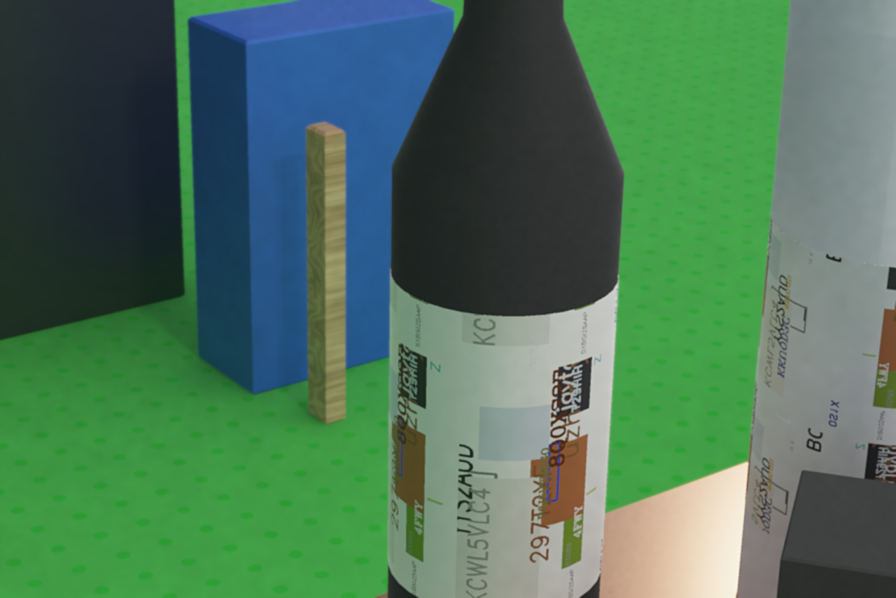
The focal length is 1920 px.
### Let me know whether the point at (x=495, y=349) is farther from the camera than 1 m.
No

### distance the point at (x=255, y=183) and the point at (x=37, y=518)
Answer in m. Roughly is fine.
0.5 m

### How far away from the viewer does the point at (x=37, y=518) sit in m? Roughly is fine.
2.3 m

